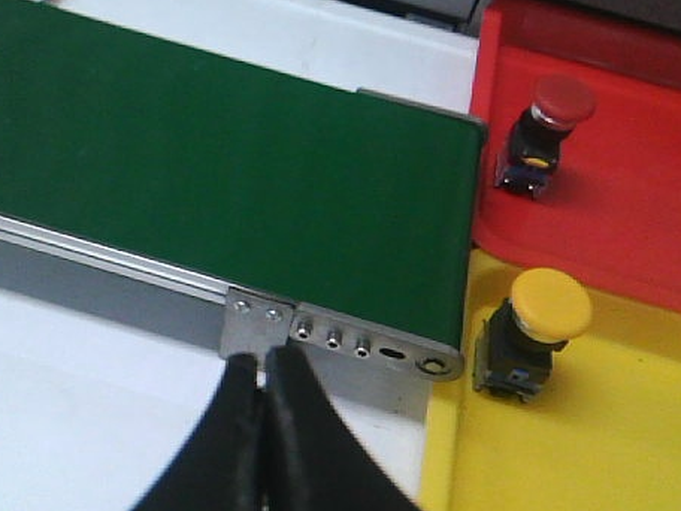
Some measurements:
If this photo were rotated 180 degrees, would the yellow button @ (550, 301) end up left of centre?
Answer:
Yes
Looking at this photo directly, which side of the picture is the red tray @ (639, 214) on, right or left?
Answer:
Right
